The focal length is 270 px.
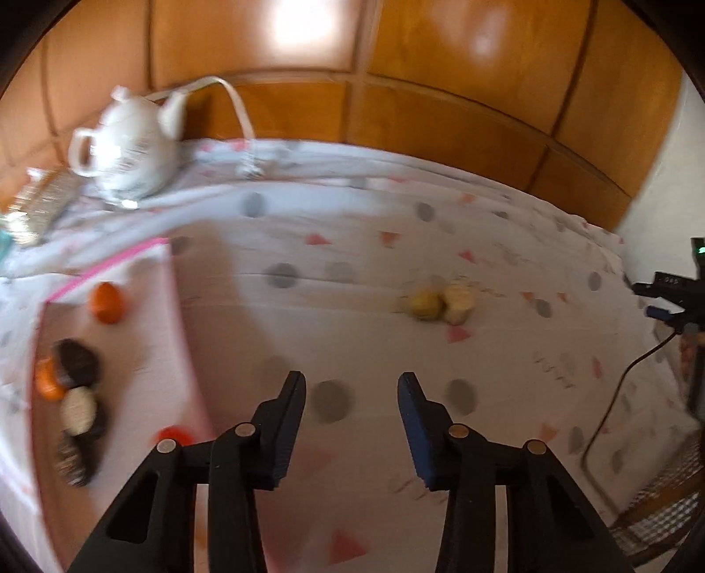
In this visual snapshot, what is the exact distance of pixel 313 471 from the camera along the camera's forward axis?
0.150 meters

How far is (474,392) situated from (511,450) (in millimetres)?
146

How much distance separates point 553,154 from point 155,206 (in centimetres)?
70.7

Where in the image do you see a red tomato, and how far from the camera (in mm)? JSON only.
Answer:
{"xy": [173, 433], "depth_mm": 127}

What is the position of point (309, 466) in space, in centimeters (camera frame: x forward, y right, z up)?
(15.2, -2.6, -10.2)

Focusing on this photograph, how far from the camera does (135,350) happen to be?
0.174 m

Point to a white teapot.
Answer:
(127, 149)

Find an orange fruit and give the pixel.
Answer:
[107,302]

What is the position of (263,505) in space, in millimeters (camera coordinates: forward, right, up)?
(130, -54, -124)

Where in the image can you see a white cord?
(237, 106)

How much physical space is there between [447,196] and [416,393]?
33.6 cm

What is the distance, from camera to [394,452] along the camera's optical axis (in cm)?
16.5

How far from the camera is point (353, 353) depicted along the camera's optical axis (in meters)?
0.208

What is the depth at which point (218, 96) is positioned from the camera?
0.315 meters

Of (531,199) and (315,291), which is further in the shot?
(531,199)

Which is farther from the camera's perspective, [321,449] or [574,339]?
[574,339]

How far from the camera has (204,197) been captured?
10.94 inches

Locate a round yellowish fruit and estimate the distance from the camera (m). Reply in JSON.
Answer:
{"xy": [423, 304], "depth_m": 0.229}

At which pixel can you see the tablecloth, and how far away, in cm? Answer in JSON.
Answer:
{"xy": [506, 353], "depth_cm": 23.2}

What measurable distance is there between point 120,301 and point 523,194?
66.4 cm

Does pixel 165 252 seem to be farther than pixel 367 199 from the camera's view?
No

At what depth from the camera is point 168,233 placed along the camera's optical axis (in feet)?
0.855

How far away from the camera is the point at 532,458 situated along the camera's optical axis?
58 millimetres
